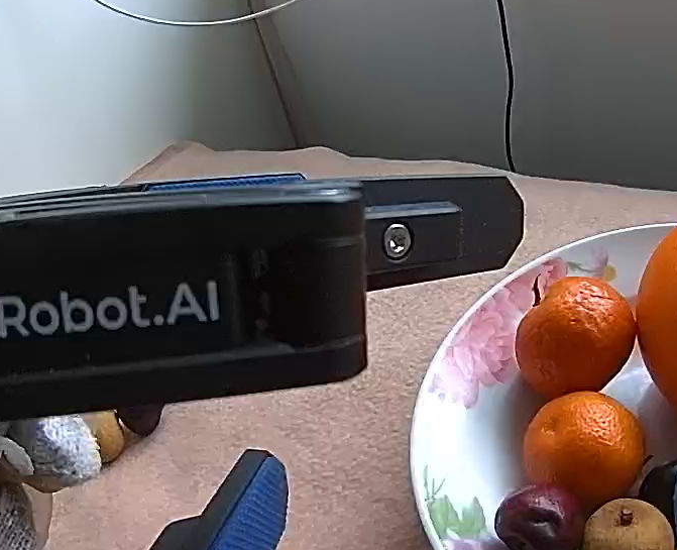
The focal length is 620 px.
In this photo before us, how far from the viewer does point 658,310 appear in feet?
0.558

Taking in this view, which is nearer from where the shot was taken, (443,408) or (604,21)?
(443,408)

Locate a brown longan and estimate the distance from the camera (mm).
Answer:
[626,545], 132 mm

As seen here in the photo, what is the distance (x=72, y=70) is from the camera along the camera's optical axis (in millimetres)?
452

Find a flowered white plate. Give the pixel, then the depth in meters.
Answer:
(442, 391), 0.199 meters

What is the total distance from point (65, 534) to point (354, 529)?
0.135 metres

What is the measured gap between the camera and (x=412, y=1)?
46.5cm

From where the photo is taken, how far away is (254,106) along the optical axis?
2.027 ft

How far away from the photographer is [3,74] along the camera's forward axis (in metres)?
0.404

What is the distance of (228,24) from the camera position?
1.861ft

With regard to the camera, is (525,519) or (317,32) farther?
(317,32)

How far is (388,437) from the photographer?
8.99 inches

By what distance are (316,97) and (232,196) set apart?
1.860 feet

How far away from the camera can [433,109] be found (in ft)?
1.696

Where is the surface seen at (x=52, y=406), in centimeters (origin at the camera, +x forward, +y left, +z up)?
(5.8, 3.0, -1.3)

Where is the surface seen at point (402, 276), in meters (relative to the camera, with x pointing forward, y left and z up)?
(0.097, -0.010, 0.000)

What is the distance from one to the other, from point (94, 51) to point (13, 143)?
10.1 centimetres

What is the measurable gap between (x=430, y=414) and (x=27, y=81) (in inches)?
15.98

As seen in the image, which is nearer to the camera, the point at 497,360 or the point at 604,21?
the point at 497,360
